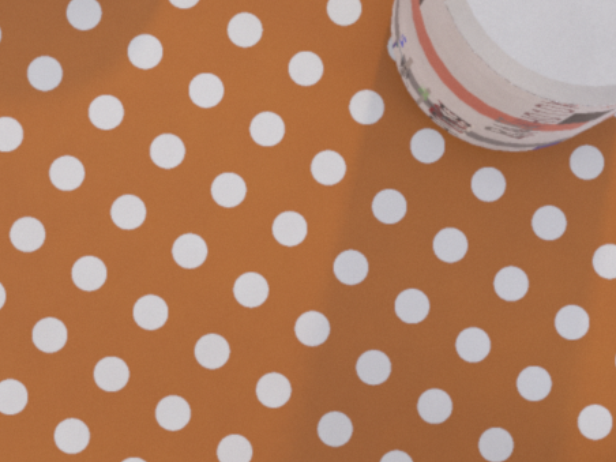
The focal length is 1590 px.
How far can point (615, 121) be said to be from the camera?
490 millimetres

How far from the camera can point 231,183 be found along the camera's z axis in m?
0.482

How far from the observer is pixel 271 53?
1.592 feet

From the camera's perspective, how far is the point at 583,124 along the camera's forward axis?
0.426m

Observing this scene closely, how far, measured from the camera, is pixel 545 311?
0.485m

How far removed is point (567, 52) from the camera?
14.89 inches

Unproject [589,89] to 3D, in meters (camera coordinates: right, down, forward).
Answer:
(0.066, -0.033, 0.379)

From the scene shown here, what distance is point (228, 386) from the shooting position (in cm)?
47.9

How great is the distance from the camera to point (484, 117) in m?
0.435

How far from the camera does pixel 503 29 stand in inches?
14.87

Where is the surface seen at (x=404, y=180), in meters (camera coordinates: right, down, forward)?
(0.029, -0.015, 0.485)
